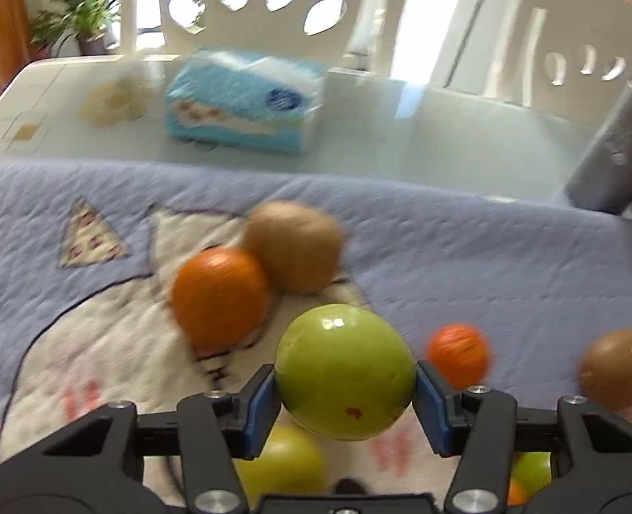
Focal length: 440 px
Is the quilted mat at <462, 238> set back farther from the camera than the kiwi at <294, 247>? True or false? True
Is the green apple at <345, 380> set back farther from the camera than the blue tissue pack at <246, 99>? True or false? False
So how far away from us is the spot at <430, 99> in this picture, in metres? That's 0.477 metres.
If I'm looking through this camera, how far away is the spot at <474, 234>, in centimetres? 32.6 centimetres, roughly.
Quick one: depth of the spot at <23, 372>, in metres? Roughly 0.227 metres from the viewpoint.
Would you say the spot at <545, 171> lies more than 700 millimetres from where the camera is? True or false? False
